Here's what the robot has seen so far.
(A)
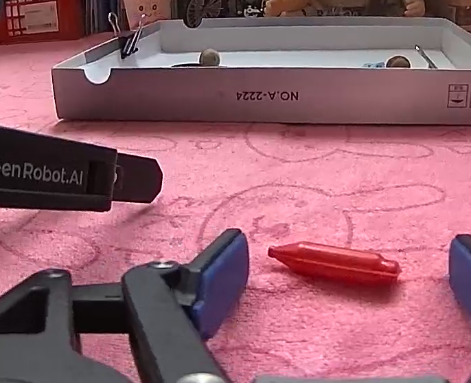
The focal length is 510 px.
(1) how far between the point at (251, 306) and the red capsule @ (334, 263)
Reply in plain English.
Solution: 0.031 meters or so.
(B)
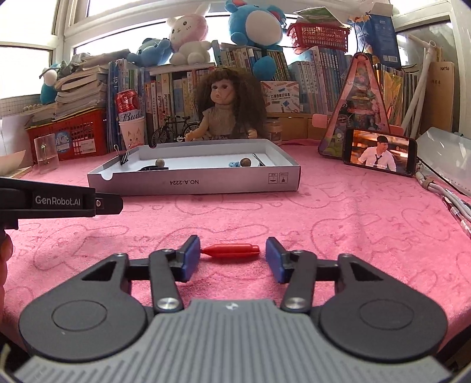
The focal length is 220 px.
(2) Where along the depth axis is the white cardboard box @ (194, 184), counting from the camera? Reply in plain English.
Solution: It's about 0.279 meters away.
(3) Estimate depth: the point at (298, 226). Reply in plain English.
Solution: It's 0.208 meters away.
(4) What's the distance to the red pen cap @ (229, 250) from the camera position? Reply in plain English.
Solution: Estimated at 0.156 meters.
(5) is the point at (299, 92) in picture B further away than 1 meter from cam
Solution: Nope
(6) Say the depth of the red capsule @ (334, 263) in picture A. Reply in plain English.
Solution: Depth: 0.166 meters.
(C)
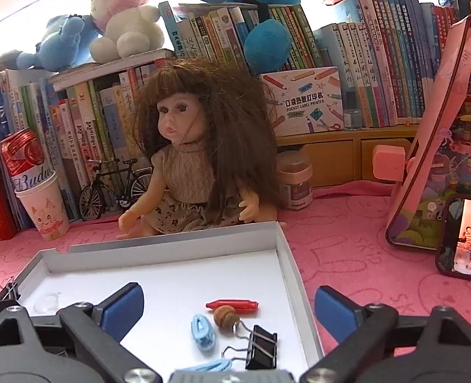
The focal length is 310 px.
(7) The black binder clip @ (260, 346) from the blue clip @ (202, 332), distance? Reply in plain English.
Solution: About 0.048 meters, straight-line.
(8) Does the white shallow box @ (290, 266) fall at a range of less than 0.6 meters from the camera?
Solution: Yep
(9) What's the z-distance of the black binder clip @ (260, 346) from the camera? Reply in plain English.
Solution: I'd estimate 0.201 meters.
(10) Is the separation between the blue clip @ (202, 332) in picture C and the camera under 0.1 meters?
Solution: Nope
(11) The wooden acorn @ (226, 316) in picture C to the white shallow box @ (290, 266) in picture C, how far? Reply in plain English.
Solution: Close to 0.073 meters.
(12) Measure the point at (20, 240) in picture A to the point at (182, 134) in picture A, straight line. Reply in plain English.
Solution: Somewhere around 0.127 meters.
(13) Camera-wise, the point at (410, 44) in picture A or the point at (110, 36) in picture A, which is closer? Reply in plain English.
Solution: Should be the point at (410, 44) in picture A.
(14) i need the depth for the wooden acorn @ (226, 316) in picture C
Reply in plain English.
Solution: 0.234 meters.
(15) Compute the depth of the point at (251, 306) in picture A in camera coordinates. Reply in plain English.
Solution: Estimated at 0.163 meters.
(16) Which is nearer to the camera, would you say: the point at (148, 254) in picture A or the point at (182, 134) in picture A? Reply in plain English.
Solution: The point at (148, 254) in picture A, it seems.
